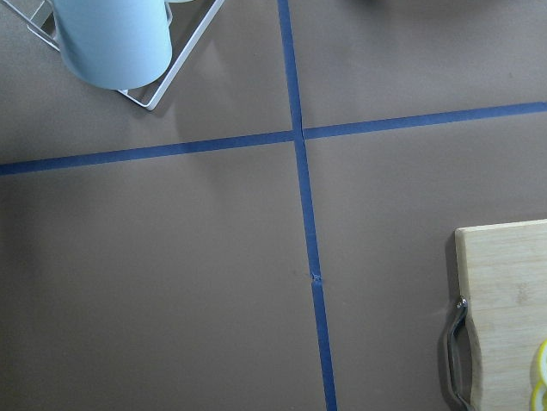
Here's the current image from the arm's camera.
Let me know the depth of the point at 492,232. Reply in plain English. The point at 492,232 appears at a camera distance of 14.1in.
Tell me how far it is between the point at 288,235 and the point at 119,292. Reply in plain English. Measured in 3D, the distance from the point at 288,235 to the point at 119,292 is 6.4in.
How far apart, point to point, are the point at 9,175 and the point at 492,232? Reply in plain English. Taking depth into account, the point at 9,175 and the point at 492,232 are 17.4in apart.
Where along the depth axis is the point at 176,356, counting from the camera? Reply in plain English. The range from the camera to the point at 176,356 is 14.5in.
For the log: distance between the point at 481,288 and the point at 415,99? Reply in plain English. The distance from the point at 481,288 to the point at 415,99 is 7.1in.
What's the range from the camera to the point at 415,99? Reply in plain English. Seen from the camera, the point at 415,99 lies at a depth of 14.7in.
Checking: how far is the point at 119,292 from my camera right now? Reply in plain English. Looking through the camera, the point at 119,292 is about 14.5in away.
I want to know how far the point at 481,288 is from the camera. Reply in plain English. The point at 481,288 sits 14.0in from the camera.
